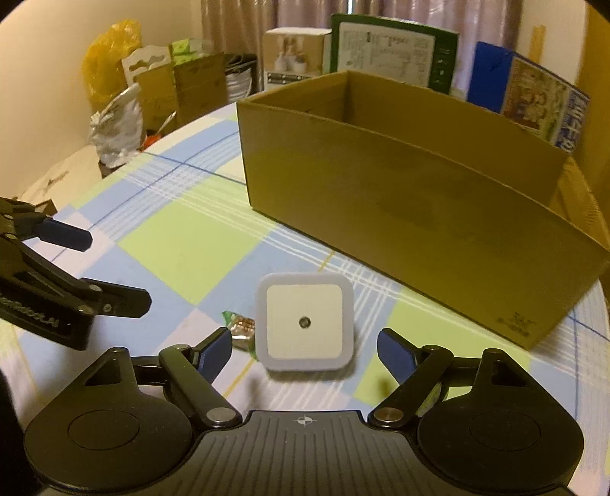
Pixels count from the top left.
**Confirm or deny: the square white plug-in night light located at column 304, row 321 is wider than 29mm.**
yep

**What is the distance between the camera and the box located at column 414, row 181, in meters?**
about 0.177m

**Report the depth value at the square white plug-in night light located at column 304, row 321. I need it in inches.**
about 7.1in

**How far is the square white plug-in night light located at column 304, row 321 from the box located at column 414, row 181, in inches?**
about 4.7in

